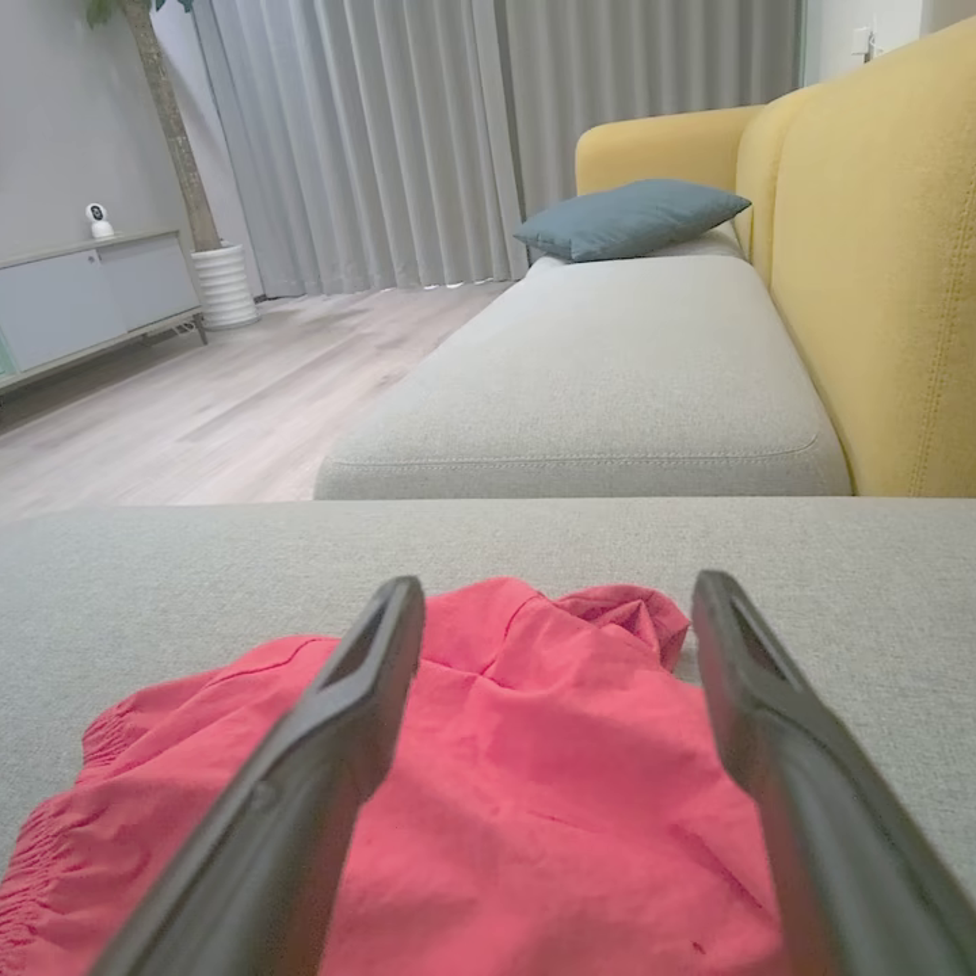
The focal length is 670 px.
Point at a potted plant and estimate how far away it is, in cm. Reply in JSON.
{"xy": [218, 266], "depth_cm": 319.5}
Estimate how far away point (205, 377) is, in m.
2.515
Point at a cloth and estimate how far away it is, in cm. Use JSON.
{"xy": [556, 849], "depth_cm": 19.0}
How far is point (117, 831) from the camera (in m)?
0.209
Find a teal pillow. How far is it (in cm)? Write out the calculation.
Pixel: (622, 221)
Edges: (529, 246), (733, 194)
Size in pixels = sqrt((733 - 529)^2 + (246 - 194)^2) = 211 px
Actual size ≈ 53.1 cm
Distance from the camera = focal length * actual size / size in pixels = 670 * 53.1 / 211 = 168.6 cm
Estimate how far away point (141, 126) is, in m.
3.020
